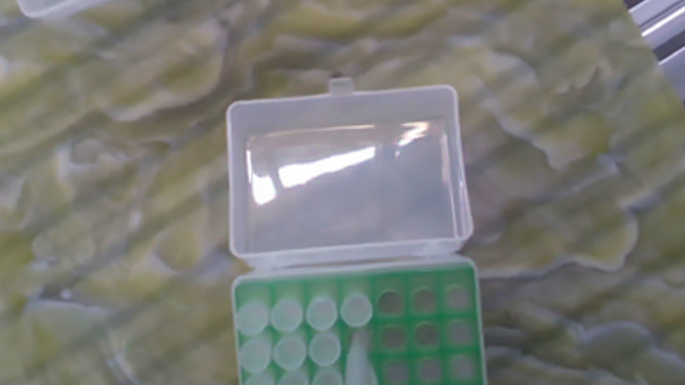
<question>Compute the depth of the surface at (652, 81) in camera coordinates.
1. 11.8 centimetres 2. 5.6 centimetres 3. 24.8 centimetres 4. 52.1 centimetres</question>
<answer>4</answer>
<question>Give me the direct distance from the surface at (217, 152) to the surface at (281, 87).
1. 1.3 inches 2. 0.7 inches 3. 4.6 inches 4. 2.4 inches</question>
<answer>4</answer>
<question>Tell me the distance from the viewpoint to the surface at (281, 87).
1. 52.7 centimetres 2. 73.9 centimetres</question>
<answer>1</answer>
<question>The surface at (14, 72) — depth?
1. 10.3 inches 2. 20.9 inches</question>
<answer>2</answer>
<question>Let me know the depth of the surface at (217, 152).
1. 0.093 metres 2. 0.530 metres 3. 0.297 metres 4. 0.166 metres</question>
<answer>2</answer>
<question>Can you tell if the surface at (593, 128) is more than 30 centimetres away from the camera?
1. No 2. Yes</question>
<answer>2</answer>
